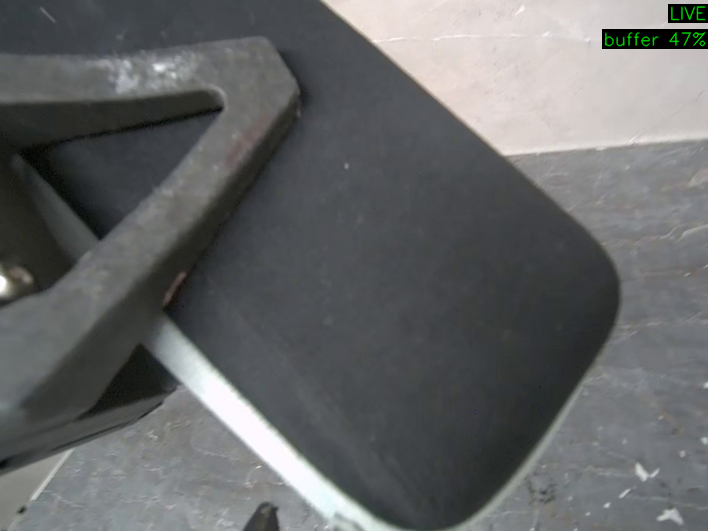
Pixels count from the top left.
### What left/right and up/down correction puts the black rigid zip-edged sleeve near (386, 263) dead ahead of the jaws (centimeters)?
0.7 centimeters right / 6.0 centimeters up.

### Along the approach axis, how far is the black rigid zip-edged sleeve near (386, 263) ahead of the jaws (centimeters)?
Around 1.4 centimeters.

